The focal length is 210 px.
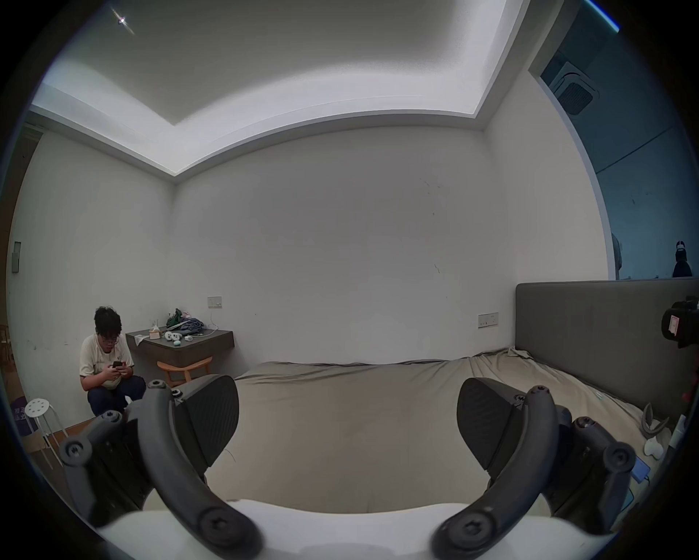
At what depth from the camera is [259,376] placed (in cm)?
120.1

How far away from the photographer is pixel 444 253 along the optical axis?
1344mm

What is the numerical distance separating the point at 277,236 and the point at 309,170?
58.6 cm

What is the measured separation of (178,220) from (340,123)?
194.1cm

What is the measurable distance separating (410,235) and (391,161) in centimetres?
60.9

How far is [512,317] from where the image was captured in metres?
1.255

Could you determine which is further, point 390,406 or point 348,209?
point 348,209

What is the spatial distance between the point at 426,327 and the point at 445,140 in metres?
1.499

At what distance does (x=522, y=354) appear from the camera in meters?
1.042

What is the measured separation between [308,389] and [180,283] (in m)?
1.726

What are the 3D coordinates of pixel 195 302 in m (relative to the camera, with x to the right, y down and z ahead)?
(-1.481, 0.203, 1.624)

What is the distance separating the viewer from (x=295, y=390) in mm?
1036

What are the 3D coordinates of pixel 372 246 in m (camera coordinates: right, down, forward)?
(0.155, -0.237, 1.414)

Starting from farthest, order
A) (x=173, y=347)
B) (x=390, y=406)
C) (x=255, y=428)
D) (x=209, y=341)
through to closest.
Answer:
1. (x=209, y=341)
2. (x=173, y=347)
3. (x=390, y=406)
4. (x=255, y=428)

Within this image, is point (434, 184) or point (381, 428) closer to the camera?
point (381, 428)

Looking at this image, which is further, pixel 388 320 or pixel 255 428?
pixel 388 320

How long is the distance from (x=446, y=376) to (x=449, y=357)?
0.299 meters

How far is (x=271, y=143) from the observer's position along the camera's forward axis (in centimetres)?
152.2

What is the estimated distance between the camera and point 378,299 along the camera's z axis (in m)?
1.403

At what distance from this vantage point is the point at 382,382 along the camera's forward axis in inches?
42.98

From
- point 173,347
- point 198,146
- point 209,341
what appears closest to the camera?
point 173,347

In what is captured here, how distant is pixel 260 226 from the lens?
1.536 m

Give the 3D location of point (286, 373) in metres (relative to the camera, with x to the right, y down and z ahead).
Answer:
(-0.427, 0.625, 1.274)
